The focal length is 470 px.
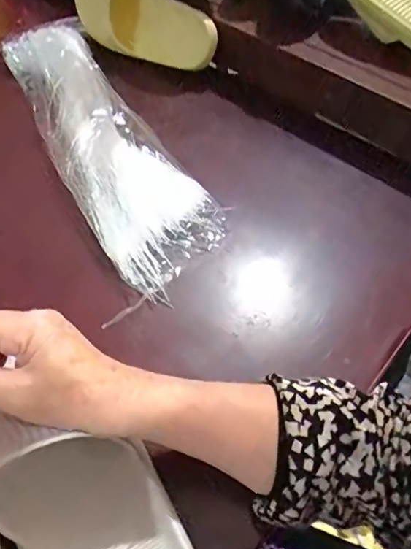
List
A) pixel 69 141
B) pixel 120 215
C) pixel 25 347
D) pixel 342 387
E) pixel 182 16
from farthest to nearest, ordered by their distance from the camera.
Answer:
1. pixel 182 16
2. pixel 69 141
3. pixel 120 215
4. pixel 342 387
5. pixel 25 347

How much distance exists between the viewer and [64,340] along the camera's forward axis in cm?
29.0

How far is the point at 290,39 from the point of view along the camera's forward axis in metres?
0.632

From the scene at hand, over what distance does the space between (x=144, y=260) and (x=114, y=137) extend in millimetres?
180

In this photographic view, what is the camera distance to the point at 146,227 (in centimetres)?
48.5

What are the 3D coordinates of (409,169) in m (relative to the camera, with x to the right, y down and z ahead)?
(0.281, -0.145, 0.648)

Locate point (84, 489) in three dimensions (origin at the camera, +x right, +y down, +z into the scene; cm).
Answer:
(-9.2, 16.4, 35.9)

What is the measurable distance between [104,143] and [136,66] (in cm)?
18.7

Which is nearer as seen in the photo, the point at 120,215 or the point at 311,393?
the point at 311,393

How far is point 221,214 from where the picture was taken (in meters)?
0.521

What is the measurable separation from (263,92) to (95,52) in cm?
25.3

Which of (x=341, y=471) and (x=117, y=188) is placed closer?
(x=341, y=471)

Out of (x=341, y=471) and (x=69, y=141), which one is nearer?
(x=341, y=471)

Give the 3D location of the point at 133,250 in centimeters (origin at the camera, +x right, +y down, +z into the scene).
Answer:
(-7.3, -2.4, 47.5)

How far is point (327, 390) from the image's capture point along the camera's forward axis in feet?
1.085

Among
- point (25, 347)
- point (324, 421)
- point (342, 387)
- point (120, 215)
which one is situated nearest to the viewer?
point (25, 347)

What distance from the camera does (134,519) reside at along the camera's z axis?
35.8 centimetres

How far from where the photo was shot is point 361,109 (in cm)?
58.0

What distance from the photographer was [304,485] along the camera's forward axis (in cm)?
29.8

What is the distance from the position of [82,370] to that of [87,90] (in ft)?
1.502

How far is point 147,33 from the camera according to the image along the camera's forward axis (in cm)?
72.7

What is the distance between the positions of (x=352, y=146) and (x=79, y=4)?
0.472 meters

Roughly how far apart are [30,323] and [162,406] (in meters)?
0.097
